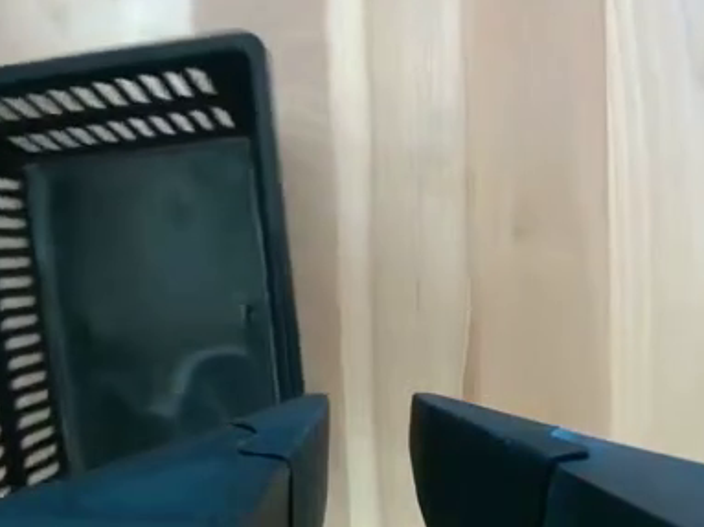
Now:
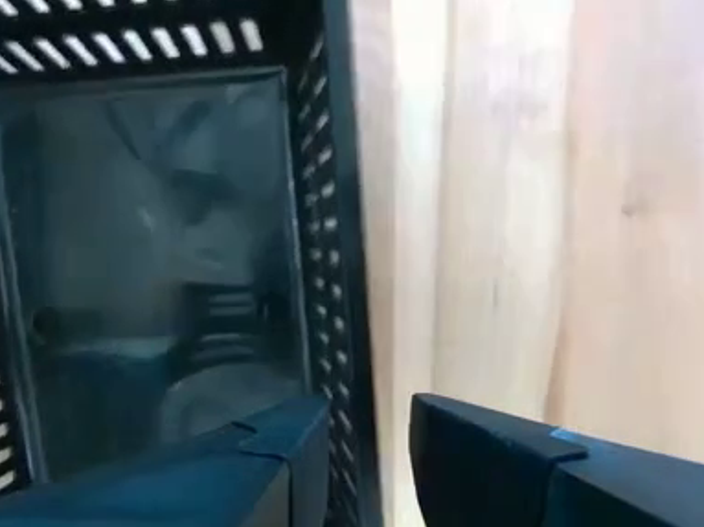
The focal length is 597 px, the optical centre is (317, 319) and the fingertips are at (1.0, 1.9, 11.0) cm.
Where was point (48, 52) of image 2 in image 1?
[80, 135]
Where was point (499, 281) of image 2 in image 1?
[420, 293]
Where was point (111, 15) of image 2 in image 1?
[122, 110]
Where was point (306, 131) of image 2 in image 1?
[266, 183]
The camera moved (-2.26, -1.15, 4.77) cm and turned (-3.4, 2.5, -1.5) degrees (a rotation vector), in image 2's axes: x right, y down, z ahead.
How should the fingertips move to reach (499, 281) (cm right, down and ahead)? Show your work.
In image 1: (420, 293)
Lens distortion: small
With the camera's turn undone = (420, 293) rotated by (3.4, -2.5, 1.5) degrees = (395, 260)
Parallax in x = 395 - 499 = -104 px
Pixels from centre = 395 - 317 = 78 px
Depth = (focal length * move right - pixels from centre * move ahead) / parallax = (597 * (-2.26) - 78 * 4.77) / (-104) = (-1349.22 - 372.06) / (-104) = -1721.28 / (-104) = 16.6 cm
Right of the camera = (x - centre x) * depth / focal length = (499 - 317) * 16.6 / 597 = 5.1 cm
Down from the camera = (y - centre y) * depth / focal length = (281 - 319) * 16.6 / 597 = -1.1 cm
From the fingertips = (right, down, depth) - fingertips = (5.1, -1.1, 16.6) - (1.0, 1.9, 11.0) = (4.1, -3.0, 5.6) cm
Between the fingers? no
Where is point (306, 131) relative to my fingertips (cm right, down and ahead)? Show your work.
In image 1: (266, 183)
Lens distortion: small
With the camera's turn undone = (266, 183) rotated by (3.4, -2.5, 1.5) degrees = (243, 143)
Parallax in x = 243 - 306 = -63 px
Pixels from centre = 243 - 317 = -74 px
Depth = (focal length * move right - pixels from centre * move ahead) / parallax = (597 * (-2.26) - (-74) * 4.77) / (-63) = (-1349.22 - (-352.98)) / (-63) = -996.24 / (-63) = 15.8 cm
Right of the camera = (x - centre x) * depth / focal length = (306 - 317) * 15.8 / 597 = -0.3 cm
Down from the camera = (y - centre y) * depth / focal length = (131 - 319) * 15.8 / 597 = -5.0 cm
From the fingertips = (right, down, depth) - fingertips = (-0.3, -5.0, 15.8) - (1.0, 1.9, 11.0) = (-1.3, -6.9, 4.8) cm
Between the fingers? no
